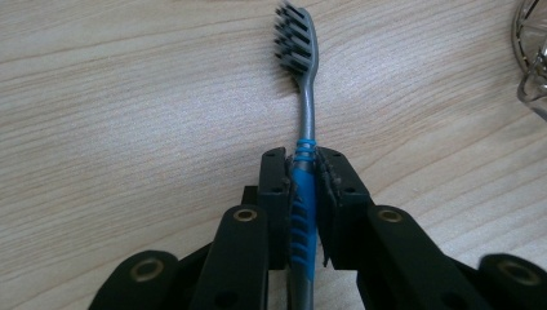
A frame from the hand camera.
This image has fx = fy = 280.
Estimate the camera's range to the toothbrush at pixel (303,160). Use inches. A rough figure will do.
4 inches.
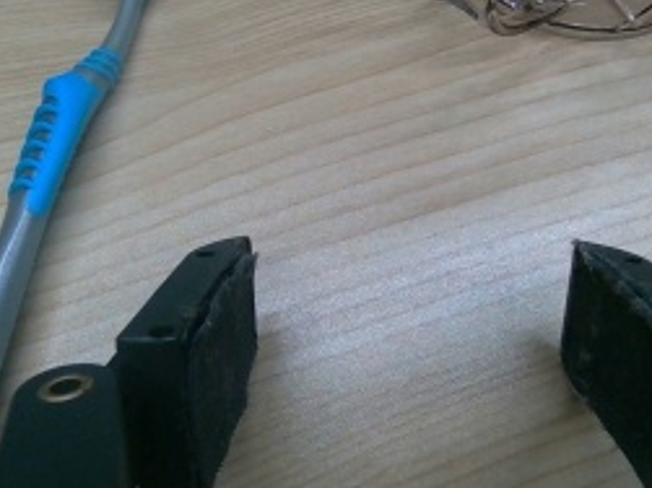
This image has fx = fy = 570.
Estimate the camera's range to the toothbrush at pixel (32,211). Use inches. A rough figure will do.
4 inches.
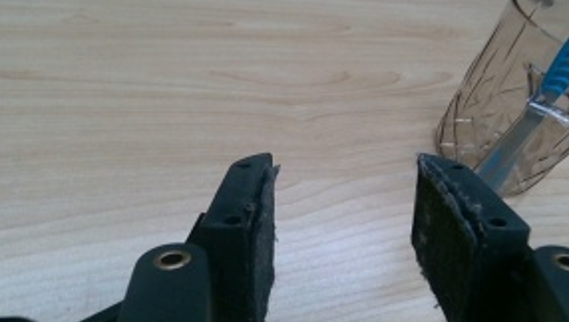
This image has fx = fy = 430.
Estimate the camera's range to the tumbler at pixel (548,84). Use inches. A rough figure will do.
8 inches.
